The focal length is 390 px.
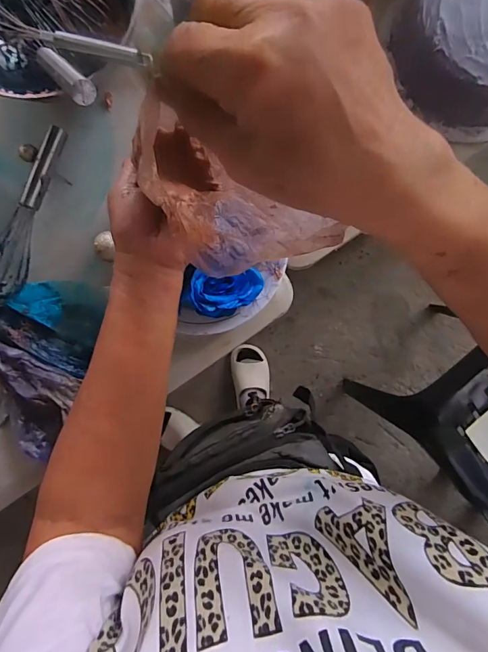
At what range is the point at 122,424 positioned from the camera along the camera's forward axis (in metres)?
0.297

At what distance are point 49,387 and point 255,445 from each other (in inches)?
10.55

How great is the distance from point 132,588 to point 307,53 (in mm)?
299

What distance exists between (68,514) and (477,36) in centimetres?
63.2

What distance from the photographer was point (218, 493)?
0.377m

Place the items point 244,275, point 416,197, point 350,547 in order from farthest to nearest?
point 244,275 > point 350,547 > point 416,197

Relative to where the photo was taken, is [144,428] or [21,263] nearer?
[144,428]

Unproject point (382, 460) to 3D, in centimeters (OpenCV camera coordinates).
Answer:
(45.3, 43.0, 133.1)

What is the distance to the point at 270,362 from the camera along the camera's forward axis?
4.218 feet

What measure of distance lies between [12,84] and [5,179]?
121mm

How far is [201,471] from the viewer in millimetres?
461

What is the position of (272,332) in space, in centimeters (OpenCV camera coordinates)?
(9.0, 1.1, 125.7)

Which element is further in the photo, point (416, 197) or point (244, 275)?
point (244, 275)

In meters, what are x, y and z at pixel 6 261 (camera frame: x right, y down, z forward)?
(-0.315, -0.089, 0.513)

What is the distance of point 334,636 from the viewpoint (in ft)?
0.642

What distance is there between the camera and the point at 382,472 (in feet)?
4.380

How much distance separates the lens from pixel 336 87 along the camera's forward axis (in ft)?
0.443

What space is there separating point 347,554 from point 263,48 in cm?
27.4

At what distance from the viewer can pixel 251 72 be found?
131 millimetres

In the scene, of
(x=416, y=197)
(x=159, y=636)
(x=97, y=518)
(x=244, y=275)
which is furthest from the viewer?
(x=244, y=275)

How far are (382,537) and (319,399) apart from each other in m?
1.066

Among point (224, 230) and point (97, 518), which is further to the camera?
point (97, 518)

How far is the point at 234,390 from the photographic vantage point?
1307 millimetres
